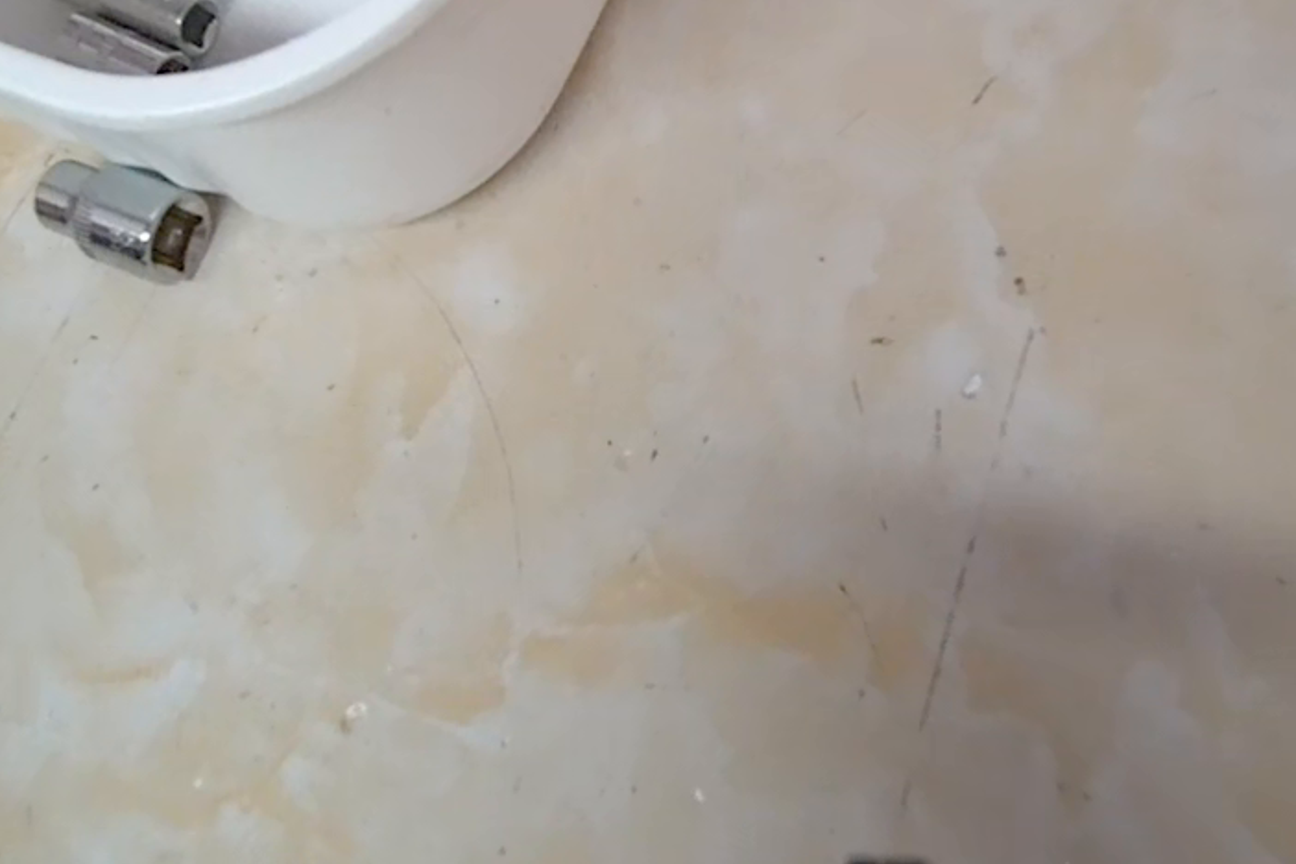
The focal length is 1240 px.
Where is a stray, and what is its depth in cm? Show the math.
Position in the image: (126, 216)
Edge pixels: (36, 186), (209, 244)
Size in the image = sqrt((209 - 36)^2 + (244 - 186)^2) = 182 px
Actual size: about 3.3 cm
Depth = focal length * actual size / size in the image = 1240 * 3.3 / 182 = 22.5 cm
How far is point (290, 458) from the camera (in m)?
0.212
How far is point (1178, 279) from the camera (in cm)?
18.9
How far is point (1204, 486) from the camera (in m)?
0.178
